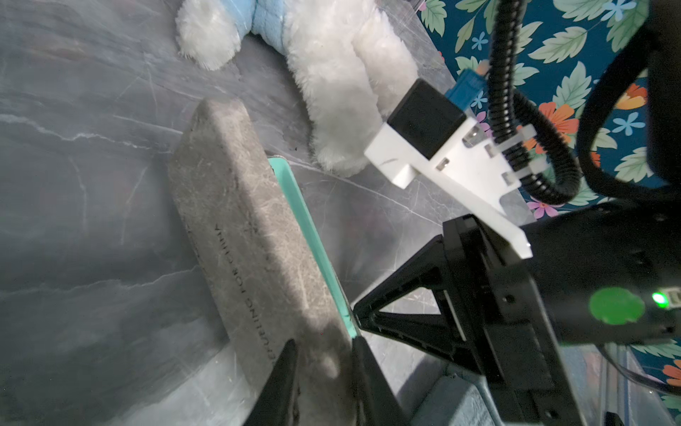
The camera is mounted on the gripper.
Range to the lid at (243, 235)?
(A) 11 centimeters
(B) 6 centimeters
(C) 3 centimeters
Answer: (A) 11 centimeters
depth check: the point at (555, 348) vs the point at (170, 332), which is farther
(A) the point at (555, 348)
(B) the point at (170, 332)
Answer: (B) the point at (170, 332)
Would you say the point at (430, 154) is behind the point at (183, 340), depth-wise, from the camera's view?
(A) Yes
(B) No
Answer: (B) No
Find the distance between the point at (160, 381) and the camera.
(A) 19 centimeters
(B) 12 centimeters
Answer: (B) 12 centimeters
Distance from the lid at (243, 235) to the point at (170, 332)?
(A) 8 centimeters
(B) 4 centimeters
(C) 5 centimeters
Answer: (A) 8 centimeters
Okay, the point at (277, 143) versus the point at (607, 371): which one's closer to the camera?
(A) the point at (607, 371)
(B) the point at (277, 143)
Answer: (B) the point at (277, 143)
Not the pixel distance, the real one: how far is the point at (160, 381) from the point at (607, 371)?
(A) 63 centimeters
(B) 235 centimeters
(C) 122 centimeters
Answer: (A) 63 centimeters
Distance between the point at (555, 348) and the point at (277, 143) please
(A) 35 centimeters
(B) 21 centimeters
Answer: (B) 21 centimeters
